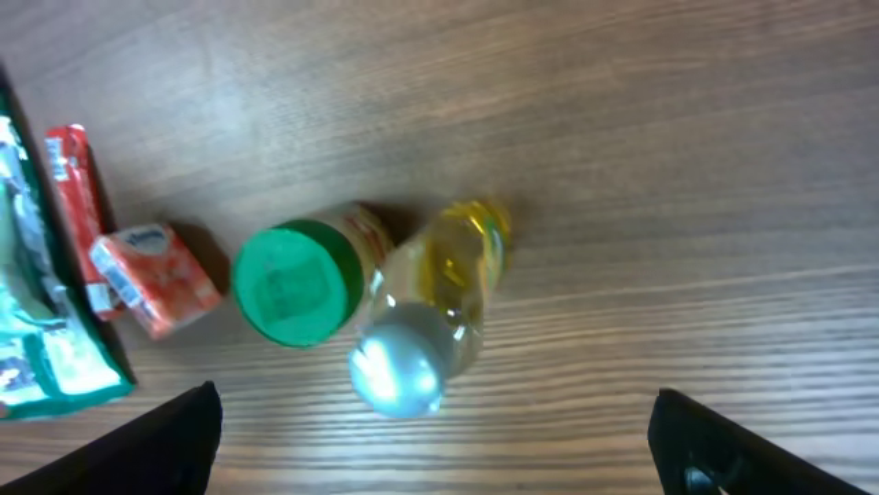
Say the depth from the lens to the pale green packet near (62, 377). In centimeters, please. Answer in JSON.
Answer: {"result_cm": 38.9}
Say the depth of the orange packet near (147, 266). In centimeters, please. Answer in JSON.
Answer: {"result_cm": 30.1}
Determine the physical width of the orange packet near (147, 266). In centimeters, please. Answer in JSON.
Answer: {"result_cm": 7.4}
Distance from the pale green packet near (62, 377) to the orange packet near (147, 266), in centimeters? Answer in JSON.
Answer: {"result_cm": 18.9}
